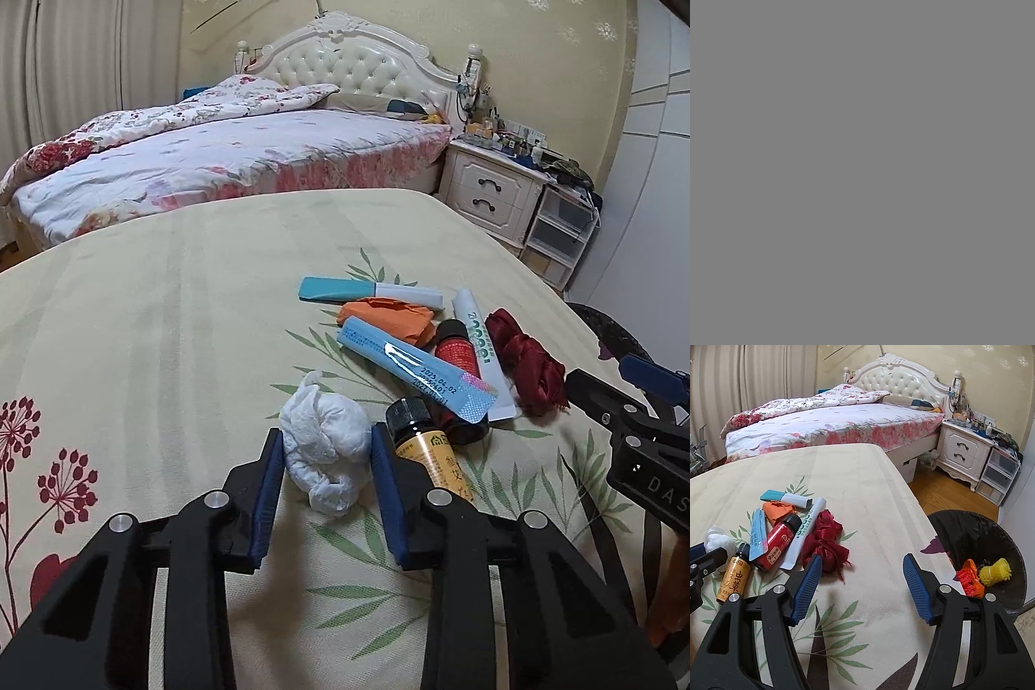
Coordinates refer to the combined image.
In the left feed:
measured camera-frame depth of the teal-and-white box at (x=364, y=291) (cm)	20.6
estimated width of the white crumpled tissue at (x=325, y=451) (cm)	4.2
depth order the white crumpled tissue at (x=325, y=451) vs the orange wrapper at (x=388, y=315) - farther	orange wrapper
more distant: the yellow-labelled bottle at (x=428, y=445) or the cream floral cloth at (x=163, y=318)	cream floral cloth
